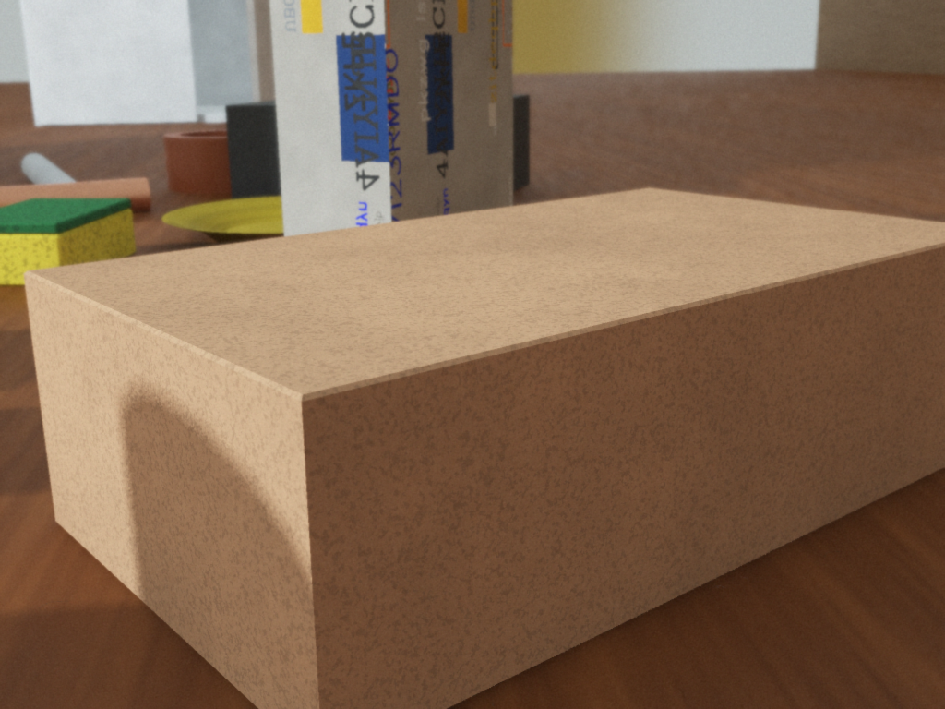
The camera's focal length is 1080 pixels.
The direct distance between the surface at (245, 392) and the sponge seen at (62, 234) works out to 43.4 centimeters.
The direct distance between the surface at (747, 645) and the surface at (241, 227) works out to 57.7 centimeters.
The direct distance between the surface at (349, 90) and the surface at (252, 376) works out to 32.6 centimeters.
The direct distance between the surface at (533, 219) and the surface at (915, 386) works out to 12.2 centimeters.
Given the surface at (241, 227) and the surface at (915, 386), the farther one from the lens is the surface at (241, 227).
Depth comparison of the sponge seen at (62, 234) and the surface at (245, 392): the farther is the sponge seen at (62, 234).
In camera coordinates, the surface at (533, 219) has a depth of 33.9 centimeters.
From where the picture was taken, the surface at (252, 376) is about 18.2 centimeters away.
